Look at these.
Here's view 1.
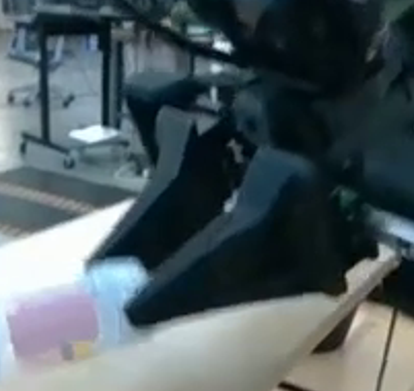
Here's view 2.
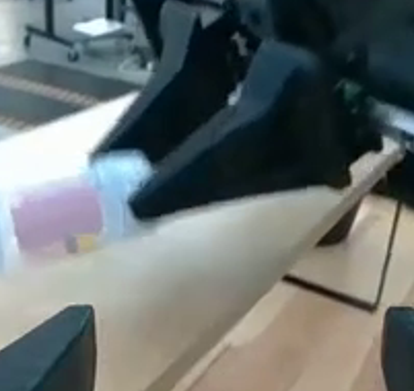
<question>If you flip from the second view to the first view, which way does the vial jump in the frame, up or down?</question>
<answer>down</answer>
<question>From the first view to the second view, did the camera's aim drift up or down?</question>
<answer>down</answer>
